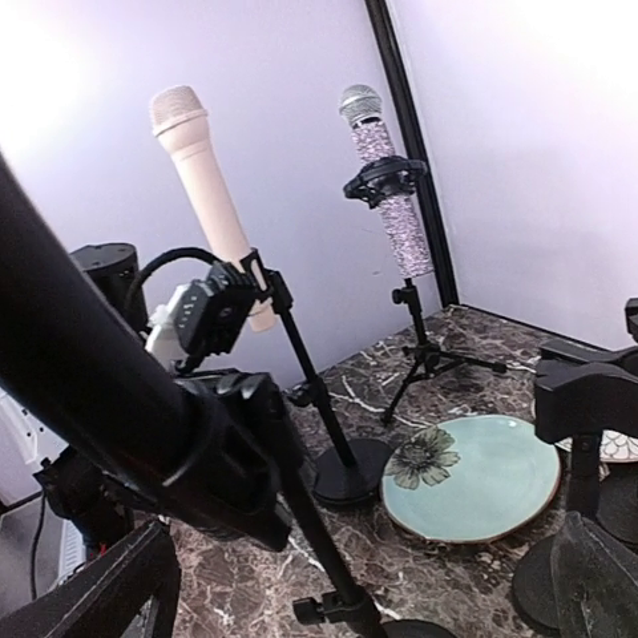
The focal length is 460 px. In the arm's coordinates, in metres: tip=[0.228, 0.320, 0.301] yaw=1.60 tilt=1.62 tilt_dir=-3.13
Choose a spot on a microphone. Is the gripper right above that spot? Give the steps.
Microphone: pixel (178, 113)
Spot straight below the gripper: below the picture
Error right in the picture ≈ -0.122 m
Error up in the picture ≈ 0.293 m
Picture right, in the arm's axes = (cos(yaw), sin(yaw)) = (cos(1.60), sin(1.60)) = (-0.029, 1.000)
Picture up, in the arm's axes = (-sin(yaw), cos(yaw)) = (-1.000, -0.029)
Move = error right × picture right + error up × picture up = -0.122 × (-0.029, 1.000) + 0.293 × (-1.000, -0.029) = (-0.289, -0.130) m
Target = tip + move = (0.228, 0.320) + (-0.289, -0.130) = (-0.061, 0.190) m
Length of the move = √((-0.289)² + (-0.130)²) = 0.317 m
Lined up (within 0.02 m)? 0.317 ≥ 0.02, so no
